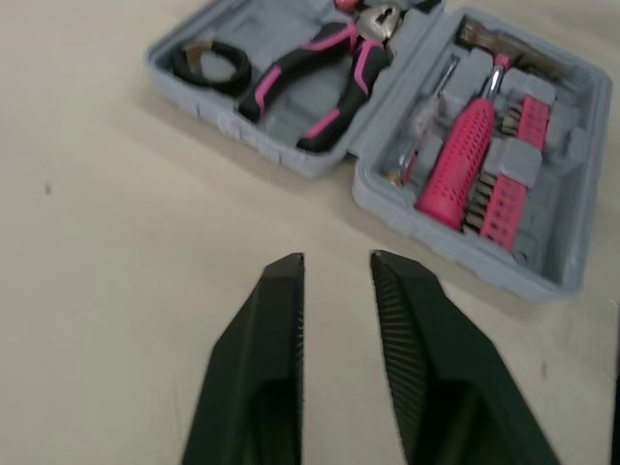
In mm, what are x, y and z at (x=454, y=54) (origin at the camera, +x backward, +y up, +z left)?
(-261, 124, -103)

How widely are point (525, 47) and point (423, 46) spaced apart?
0.08m

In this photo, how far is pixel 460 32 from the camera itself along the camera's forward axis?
26.9cm

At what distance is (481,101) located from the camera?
23.1 cm

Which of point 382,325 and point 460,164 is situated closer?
point 382,325

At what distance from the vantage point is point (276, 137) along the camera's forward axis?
199mm

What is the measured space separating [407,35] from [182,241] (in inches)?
7.89

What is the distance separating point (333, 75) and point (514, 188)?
4.84 inches

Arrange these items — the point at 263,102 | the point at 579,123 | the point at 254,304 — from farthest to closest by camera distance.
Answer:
the point at 579,123
the point at 263,102
the point at 254,304

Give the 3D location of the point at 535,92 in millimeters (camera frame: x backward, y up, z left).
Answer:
(-242, 91, -148)

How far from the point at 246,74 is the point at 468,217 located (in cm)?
14.1

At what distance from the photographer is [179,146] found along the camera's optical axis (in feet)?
0.66

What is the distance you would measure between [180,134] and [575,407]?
23.5 centimetres

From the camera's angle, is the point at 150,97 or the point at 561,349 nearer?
the point at 561,349

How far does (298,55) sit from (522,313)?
0.18 m

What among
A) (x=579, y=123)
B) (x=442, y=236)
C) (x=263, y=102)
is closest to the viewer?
(x=442, y=236)

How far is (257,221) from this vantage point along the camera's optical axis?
0.19 metres

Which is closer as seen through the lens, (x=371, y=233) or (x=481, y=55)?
(x=371, y=233)

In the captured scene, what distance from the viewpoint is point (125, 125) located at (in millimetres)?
203

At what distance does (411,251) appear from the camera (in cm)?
19.3

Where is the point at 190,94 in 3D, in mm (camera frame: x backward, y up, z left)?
(-193, 70, 60)

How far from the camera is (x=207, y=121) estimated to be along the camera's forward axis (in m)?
0.21

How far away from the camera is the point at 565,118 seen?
24.7cm
